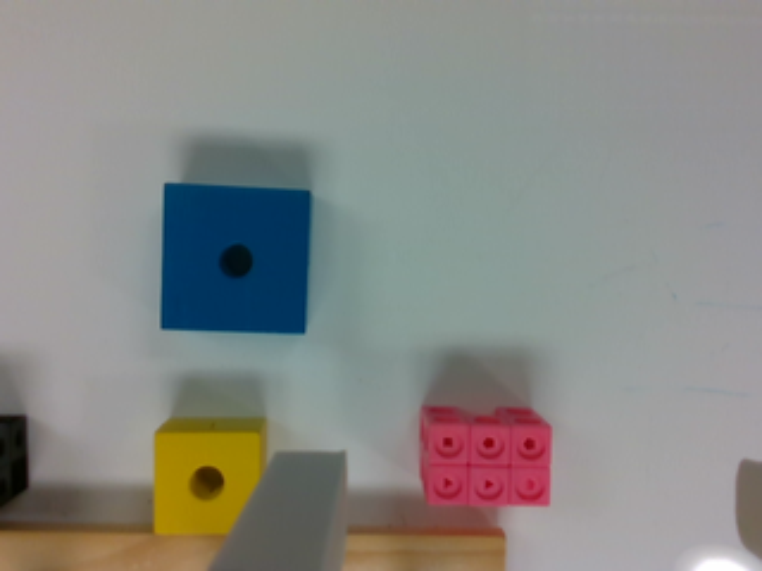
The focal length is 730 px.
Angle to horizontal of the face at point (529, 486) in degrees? About 3 deg.
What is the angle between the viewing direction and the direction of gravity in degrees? About 4 deg.
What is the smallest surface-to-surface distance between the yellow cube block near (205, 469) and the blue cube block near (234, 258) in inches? About 1.9 in.
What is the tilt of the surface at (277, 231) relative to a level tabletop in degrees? About 1 deg.
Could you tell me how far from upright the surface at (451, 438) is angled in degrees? About 87 deg.
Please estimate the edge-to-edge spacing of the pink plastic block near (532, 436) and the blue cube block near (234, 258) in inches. About 4.2 in.
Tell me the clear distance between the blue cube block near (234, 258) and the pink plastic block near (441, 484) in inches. About 3.5 in.
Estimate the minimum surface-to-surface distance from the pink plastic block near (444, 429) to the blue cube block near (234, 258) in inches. About 2.9 in.
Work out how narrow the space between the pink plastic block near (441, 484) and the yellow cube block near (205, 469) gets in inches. About 3.1 in.
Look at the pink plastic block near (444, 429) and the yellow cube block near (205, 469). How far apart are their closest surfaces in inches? About 3.0 in.
